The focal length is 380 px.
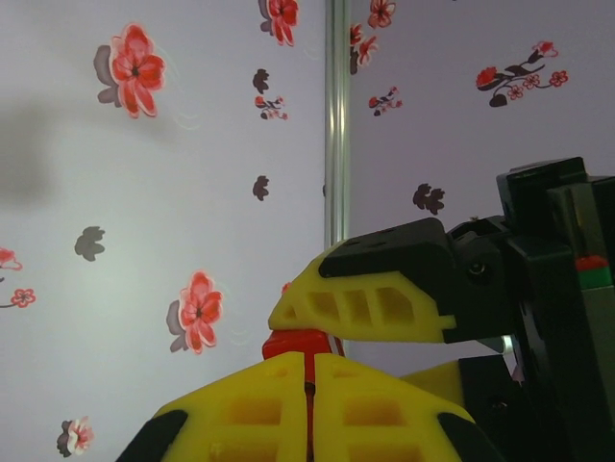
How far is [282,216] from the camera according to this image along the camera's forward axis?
664 millimetres

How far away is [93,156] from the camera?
0.458m

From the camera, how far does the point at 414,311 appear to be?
0.311 feet

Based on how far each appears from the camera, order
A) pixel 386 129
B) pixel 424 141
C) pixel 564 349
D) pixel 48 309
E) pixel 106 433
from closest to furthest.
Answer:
pixel 564 349
pixel 48 309
pixel 106 433
pixel 424 141
pixel 386 129

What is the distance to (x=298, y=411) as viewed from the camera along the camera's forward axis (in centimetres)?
6.4

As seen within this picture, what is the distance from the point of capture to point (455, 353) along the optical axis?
588 mm

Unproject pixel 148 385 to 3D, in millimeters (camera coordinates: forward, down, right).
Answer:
(506, 209, -215)

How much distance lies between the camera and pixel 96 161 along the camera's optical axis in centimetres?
46.0

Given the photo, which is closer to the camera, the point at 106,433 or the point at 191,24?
the point at 106,433

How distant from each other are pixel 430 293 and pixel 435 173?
1.823 ft

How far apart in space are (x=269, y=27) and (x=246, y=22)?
0.047 meters

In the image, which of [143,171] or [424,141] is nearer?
[143,171]

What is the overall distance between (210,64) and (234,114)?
7.9 centimetres

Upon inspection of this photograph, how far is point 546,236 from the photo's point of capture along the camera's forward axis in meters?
0.093

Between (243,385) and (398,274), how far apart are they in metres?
0.047

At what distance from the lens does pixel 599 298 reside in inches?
3.08

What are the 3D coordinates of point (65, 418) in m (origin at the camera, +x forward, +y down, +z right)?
(0.439, 0.220, -0.284)

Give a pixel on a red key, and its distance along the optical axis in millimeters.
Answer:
(298, 344), 118 millimeters
